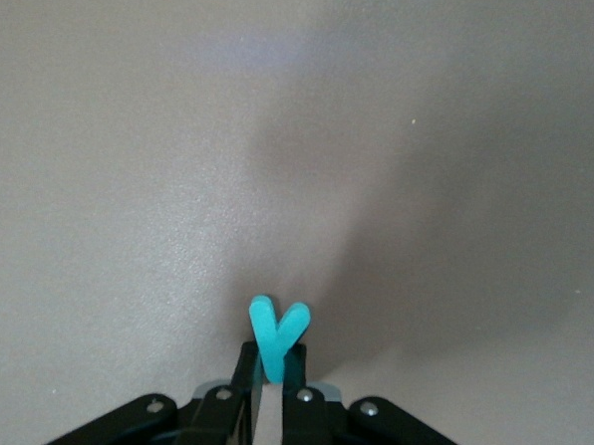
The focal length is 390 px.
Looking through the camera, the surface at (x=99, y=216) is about 16 cm away.
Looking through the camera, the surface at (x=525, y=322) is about 15 cm away.
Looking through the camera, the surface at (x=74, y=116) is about 15 cm away.
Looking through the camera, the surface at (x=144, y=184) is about 15 cm away.
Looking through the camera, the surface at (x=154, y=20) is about 15 cm away.
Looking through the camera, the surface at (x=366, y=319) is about 15 cm away.
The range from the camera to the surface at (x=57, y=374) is 17 cm.
